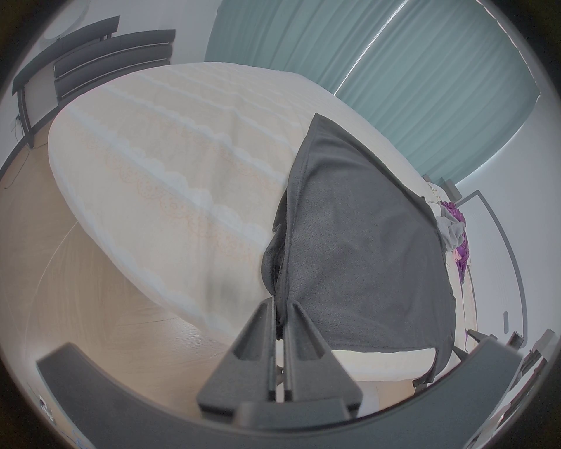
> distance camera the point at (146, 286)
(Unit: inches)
3.3
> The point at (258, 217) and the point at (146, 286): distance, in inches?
4.2
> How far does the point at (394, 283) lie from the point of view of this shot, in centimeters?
17.5
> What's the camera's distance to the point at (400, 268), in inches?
7.6
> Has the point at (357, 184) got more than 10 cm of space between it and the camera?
yep
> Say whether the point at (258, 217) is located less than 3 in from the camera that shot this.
nope
